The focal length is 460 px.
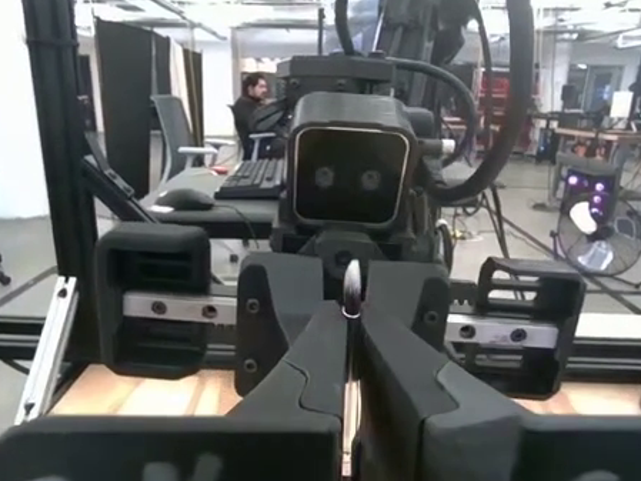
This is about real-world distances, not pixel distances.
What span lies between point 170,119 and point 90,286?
9.066ft

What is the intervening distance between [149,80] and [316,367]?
3.96m

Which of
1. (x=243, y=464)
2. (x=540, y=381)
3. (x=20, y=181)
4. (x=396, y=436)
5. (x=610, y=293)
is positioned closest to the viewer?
(x=243, y=464)

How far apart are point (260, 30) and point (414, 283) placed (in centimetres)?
485.2

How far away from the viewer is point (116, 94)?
345.1cm

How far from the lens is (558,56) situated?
4.54 m

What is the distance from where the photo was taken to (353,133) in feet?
0.56

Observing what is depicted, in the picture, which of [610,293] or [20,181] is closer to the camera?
[610,293]

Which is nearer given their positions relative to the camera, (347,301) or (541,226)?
(347,301)

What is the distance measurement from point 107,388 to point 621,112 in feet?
15.35

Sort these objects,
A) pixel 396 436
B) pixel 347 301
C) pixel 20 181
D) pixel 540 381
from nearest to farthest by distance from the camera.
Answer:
pixel 396 436
pixel 347 301
pixel 540 381
pixel 20 181

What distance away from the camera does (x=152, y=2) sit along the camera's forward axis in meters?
4.35

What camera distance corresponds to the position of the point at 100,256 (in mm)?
177

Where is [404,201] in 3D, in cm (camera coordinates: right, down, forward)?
(3.3, -1.5, 18.2)

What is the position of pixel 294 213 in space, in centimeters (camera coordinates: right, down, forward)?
(-1.0, -1.1, 18.8)

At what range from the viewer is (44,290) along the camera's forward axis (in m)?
2.60

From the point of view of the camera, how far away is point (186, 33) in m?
4.48

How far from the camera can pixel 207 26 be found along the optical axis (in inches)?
174.48

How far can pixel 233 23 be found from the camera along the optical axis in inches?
175.57

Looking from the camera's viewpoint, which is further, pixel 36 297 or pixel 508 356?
pixel 36 297

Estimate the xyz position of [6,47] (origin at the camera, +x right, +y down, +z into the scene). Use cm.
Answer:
(-234.1, -143.8, 334.8)

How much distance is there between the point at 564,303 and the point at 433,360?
0.12 m

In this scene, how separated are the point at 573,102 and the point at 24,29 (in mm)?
4903
